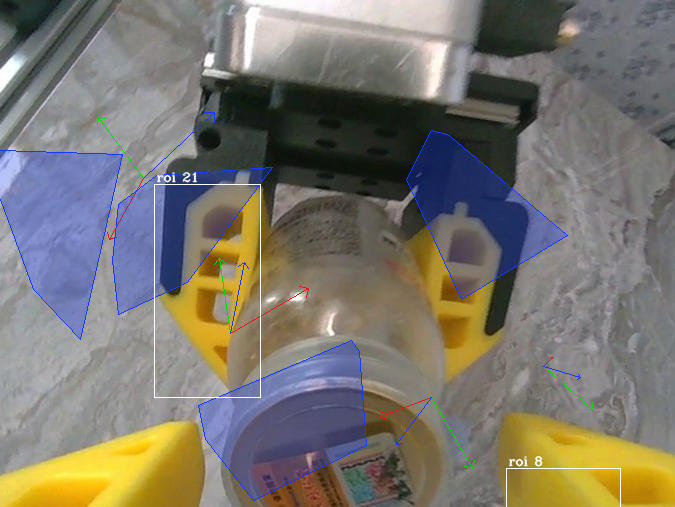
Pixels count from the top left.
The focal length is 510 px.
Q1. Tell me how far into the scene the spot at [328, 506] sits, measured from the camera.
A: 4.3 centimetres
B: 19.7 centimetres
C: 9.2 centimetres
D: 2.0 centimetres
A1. C

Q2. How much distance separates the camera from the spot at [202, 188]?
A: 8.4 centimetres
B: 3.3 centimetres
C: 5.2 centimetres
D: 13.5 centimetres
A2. D

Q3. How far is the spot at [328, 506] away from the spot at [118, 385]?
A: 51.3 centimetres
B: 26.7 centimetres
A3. B

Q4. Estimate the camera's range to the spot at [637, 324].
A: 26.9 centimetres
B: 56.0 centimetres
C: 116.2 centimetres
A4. B

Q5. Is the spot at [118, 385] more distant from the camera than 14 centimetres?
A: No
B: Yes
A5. B

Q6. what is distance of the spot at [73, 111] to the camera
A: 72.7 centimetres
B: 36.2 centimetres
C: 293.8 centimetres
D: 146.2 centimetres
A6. B

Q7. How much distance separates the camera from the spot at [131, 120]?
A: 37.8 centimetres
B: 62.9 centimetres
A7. A

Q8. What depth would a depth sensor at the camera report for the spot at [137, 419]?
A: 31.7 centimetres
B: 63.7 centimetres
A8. A

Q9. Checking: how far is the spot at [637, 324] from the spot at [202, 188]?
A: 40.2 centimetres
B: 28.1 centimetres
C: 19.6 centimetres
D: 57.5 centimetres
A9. D

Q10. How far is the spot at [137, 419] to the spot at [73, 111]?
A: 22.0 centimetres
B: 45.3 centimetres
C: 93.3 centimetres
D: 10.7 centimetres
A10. A

